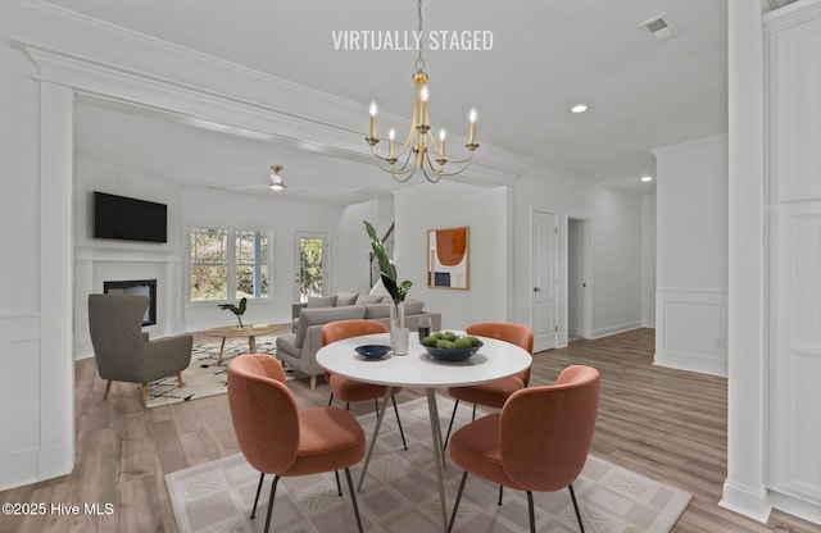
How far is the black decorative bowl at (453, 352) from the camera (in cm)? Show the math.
Opposite edges: (424, 347), (483, 344)
Actual span: about 27.6 cm
Span in pixels = sqrt((483 - 424)^2 + (347 - 344)^2) = 59 px
Focal length: about 380 px
Depth = focal length * actual span / span in pixels = 380 * 27.6 / 59 = 177.8 cm
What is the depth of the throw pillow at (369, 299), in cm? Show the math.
Opposite edges: (356, 299), (382, 299)
Actual span: about 39.2 cm
Span in pixels = 382 - 356 = 26 px
Depth = focal length * actual span / span in pixels = 380 * 39.2 / 26 = 572.9 cm
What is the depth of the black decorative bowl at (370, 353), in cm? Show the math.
Opposite edges: (354, 350), (391, 350)
Actual span: about 18.4 cm
Span in pixels = 391 - 354 = 37 px
Depth = focal length * actual span / span in pixels = 380 * 18.4 / 37 = 189.0 cm
